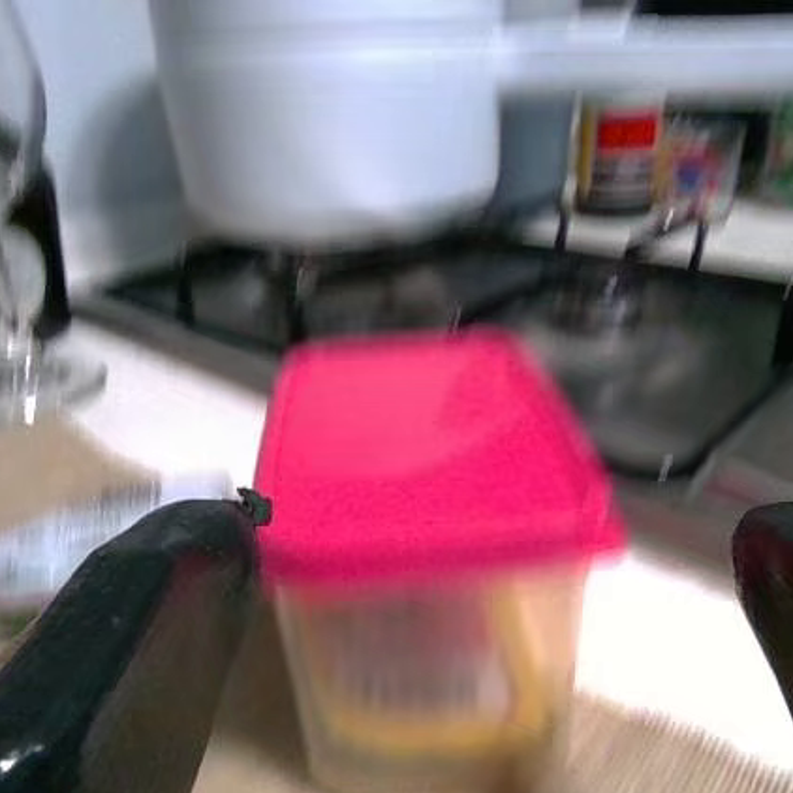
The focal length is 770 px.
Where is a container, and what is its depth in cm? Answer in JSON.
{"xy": [438, 487], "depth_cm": 14.1}
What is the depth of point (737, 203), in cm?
66.2
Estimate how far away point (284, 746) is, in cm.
16.8
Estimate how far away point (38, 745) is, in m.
0.055
